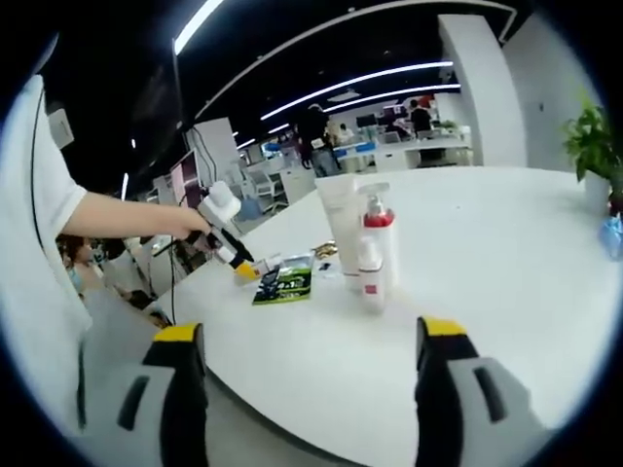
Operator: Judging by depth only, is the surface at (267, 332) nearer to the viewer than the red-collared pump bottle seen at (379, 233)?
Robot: no
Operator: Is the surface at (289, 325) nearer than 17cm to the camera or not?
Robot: no
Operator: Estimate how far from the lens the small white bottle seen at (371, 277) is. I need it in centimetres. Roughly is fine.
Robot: ~23cm
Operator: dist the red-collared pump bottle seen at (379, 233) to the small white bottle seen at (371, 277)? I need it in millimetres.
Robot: ~55mm
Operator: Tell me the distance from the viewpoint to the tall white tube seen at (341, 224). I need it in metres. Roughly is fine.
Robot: ~0.28m
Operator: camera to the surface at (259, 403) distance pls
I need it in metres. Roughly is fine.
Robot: ~0.17m
